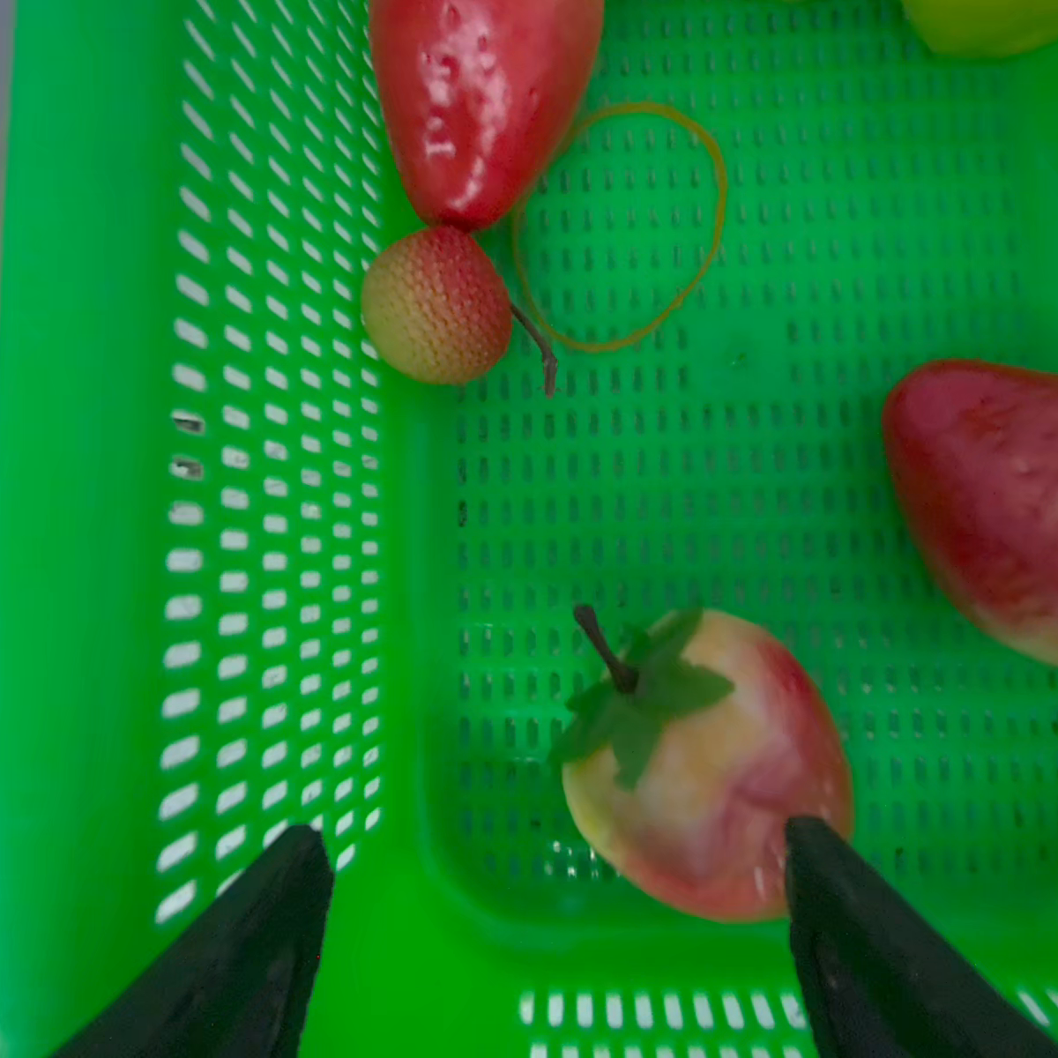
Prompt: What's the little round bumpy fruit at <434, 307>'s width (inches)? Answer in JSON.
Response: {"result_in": 1.4}

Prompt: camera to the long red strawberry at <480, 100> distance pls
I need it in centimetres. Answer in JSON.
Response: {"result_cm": 14.5}

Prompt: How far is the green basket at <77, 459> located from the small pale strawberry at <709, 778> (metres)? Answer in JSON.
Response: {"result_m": 0.124}

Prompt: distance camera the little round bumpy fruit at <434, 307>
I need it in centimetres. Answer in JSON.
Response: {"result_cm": 14.6}

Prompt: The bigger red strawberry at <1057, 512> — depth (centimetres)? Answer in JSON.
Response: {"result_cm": 12.8}

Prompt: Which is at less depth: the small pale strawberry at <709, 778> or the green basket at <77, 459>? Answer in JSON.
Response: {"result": "green basket"}

